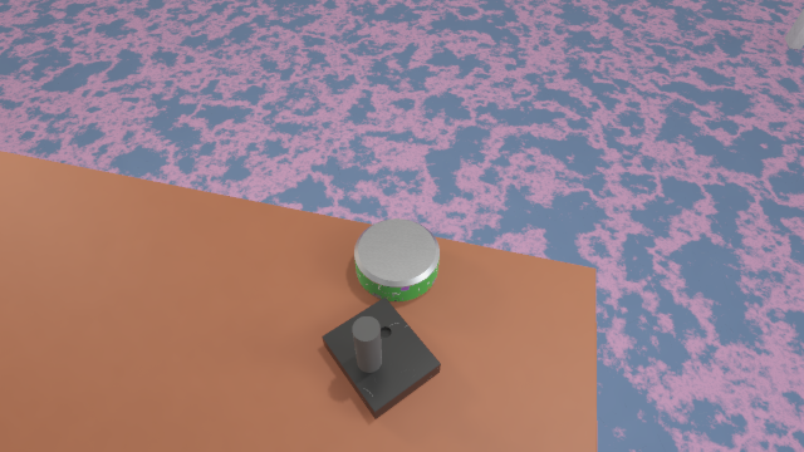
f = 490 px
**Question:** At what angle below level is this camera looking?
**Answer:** 50 degrees

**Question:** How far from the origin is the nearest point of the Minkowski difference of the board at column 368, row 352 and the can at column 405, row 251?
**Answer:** 0.4 centimetres

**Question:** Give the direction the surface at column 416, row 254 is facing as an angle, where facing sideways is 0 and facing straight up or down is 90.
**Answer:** 90 degrees

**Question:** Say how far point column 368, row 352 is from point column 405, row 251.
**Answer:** 12.3 centimetres

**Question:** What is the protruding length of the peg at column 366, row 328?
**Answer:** 5.8 centimetres

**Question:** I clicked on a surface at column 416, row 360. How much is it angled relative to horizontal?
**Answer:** 0 degrees

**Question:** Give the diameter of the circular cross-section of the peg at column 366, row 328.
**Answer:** 2.2 centimetres

